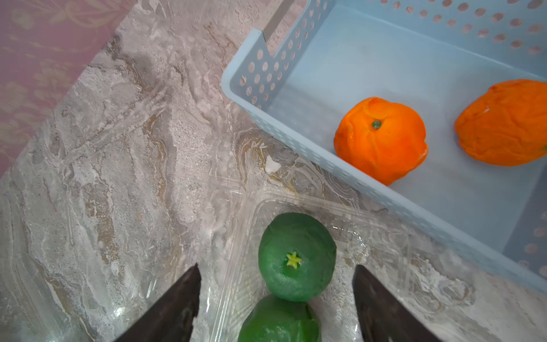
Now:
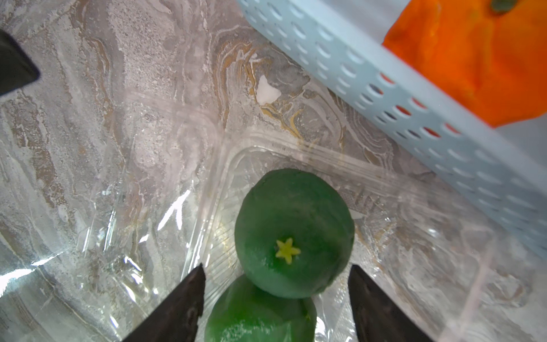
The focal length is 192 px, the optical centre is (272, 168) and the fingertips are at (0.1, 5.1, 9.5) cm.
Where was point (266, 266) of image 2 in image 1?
[281, 274]
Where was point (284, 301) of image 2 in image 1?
[295, 306]
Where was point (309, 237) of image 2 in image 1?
[306, 250]
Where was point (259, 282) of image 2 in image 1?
[277, 287]
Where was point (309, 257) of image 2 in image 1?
[307, 264]
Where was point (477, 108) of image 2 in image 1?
[379, 169]
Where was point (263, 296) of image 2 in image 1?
[280, 302]
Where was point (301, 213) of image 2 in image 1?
[300, 235]
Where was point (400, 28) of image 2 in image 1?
[339, 132]
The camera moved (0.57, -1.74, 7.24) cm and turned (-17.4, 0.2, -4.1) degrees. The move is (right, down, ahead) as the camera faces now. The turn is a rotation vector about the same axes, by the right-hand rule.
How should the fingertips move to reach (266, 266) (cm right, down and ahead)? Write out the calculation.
Same point in image 1: (281, 274)
Lens distortion: small
Corrected for the turn = (281, 274) rotated by (17.4, -0.2, 4.1) degrees = (275, 207)
Disparity in y = 207 - 266 = -59 px
Pixels from centre = 207 - 168 = 39 px
Depth = (focal length * move down - pixels from centre * move ahead) / disparity = (192 * (-1.74) - 39 * 7.24) / (-59) = (-334.08 - 282.36) / (-59) = -616.44 / (-59) = 10.4 cm
Right of the camera: about -0.3 cm
Down from the camera: about 5.0 cm
Offset = (right, down, depth) - fingertips = (-0.3, 5.0, 10.4) - (0.1, 5.1, 9.5) = (-0.4, -0.1, 0.9) cm
If I closed now, would that point be between the fingertips? maybe
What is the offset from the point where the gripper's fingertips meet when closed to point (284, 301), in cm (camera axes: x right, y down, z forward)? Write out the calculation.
Same point in image 1: (295, 306)
Lens distortion: small
Corrected for the turn = (295, 306) rotated by (17.4, -0.2, 4.1) degrees = (284, 233)
Disparity in y = 233 - 301 = -68 px
Pixels from centre = 233 - 168 = 65 px
Depth = (focal length * move down - pixels from centre * move ahead) / disparity = (192 * (-1.74) - 65 * 7.24) / (-68) = (-334.08 - 470.6) / (-68) = -804.68 / (-68) = 11.8 cm
Right of the camera: about 0.7 cm
Down from the camera: about 7.7 cm
Offset = (right, down, depth) - fingertips = (0.7, 7.7, 11.8) - (0.1, 5.1, 9.5) = (0.6, 2.6, 2.3) cm
If I closed now, would that point be between the fingertips? no
